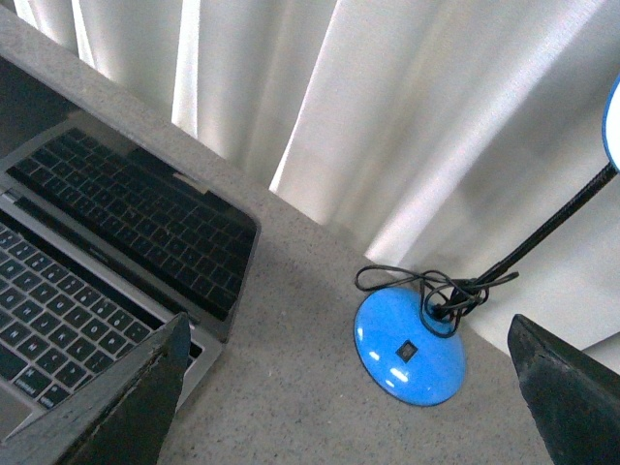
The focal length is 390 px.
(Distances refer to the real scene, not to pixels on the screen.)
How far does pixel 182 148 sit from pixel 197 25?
6.17 inches

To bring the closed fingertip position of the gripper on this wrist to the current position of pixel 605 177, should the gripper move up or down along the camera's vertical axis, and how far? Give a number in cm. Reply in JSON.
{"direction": "up", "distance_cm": 6.6}

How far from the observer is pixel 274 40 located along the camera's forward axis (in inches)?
17.11

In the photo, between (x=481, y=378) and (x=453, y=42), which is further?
(x=481, y=378)

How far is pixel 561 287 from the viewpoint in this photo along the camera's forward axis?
0.394 meters

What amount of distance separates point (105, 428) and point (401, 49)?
0.360m

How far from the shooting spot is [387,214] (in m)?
0.479

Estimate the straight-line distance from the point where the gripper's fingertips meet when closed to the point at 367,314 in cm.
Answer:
34.2

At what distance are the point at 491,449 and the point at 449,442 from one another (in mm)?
51

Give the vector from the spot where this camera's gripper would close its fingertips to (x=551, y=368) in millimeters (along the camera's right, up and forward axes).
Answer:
(44, -6, -17)

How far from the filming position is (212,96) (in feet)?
1.551

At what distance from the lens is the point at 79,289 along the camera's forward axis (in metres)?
0.343

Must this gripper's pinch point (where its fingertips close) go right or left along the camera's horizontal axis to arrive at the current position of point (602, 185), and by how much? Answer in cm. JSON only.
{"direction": "right", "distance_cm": 20.9}

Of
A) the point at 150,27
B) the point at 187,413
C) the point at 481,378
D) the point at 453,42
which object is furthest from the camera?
the point at 150,27

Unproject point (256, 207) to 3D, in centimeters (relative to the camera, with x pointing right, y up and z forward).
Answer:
(-6.9, 3.8, 49.3)

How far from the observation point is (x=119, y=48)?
0.523 metres

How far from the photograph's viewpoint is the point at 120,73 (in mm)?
549

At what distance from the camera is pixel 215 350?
1.145 ft

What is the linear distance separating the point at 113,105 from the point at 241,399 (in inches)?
16.76

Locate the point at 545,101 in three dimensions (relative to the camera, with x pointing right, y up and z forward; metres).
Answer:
(0.187, 0.108, 0.304)

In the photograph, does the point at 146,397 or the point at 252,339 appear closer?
the point at 146,397

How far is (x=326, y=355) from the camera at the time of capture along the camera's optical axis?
397mm

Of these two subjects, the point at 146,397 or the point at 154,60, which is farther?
the point at 154,60

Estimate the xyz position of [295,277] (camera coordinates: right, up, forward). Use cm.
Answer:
(-1.7, -4.6, 44.6)

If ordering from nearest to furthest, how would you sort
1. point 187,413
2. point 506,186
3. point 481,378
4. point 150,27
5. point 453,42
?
point 187,413 → point 453,42 → point 506,186 → point 481,378 → point 150,27

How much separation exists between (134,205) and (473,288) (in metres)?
0.322

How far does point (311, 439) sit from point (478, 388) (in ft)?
0.693
